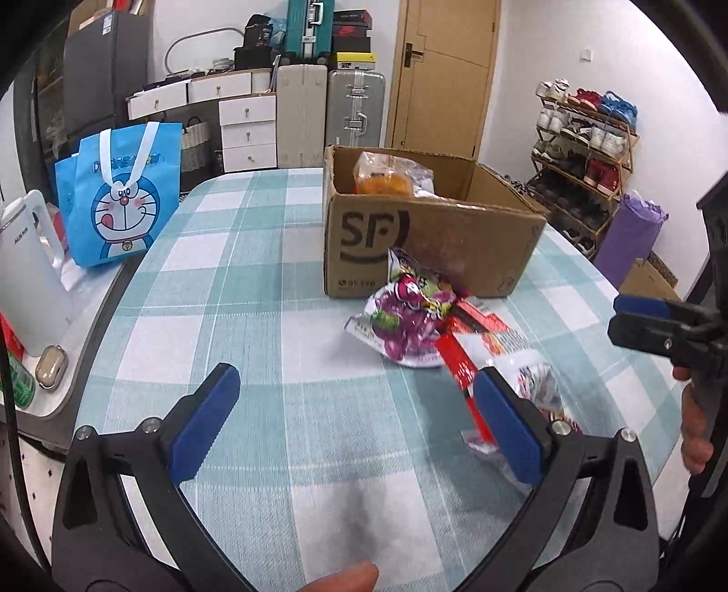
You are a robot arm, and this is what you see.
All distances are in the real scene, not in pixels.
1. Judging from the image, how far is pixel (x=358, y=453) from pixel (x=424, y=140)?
3298mm.
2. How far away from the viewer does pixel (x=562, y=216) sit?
1737mm.
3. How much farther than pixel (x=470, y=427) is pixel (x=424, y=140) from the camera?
2627mm.
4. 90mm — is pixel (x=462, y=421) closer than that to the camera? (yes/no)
No.
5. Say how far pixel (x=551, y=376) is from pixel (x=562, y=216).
2237mm.
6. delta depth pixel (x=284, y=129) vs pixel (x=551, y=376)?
1841mm.
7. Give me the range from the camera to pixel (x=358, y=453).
195mm.
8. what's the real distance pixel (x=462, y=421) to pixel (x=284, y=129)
2395mm.
